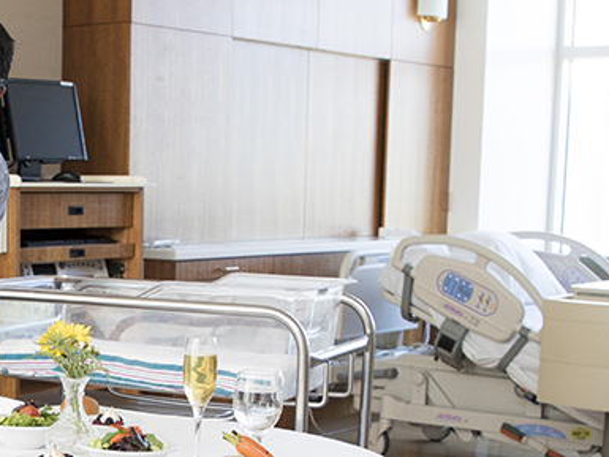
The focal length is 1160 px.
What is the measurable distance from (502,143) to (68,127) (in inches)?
131

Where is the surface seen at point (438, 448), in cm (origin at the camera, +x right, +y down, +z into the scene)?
(52, 89, 494)

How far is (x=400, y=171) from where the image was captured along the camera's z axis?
258 inches

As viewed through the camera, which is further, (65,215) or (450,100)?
(450,100)

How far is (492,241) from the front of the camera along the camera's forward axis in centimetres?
435

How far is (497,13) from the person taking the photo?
6.69 m

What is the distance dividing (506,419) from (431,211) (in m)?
2.86

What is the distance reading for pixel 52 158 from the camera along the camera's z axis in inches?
160

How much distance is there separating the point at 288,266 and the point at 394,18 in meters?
1.66

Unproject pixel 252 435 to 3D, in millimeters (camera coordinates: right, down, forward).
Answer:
(-70, 275, 1569)

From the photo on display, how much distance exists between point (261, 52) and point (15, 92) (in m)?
1.65

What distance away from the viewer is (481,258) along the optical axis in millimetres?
4152

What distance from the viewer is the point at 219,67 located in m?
5.03

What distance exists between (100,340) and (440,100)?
454 centimetres

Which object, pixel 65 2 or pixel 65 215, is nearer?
pixel 65 215

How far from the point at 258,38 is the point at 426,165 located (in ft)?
5.76

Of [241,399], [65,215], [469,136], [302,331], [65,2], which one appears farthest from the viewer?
[469,136]

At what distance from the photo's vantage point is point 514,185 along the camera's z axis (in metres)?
7.02

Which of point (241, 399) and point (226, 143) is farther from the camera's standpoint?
point (226, 143)

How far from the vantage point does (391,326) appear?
5520 millimetres

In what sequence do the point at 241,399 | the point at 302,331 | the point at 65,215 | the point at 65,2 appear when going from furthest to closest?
the point at 65,2, the point at 65,215, the point at 302,331, the point at 241,399

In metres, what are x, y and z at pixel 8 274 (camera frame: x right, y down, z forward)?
(-0.95, 0.15, 3.70)

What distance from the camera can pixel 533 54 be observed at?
276 inches
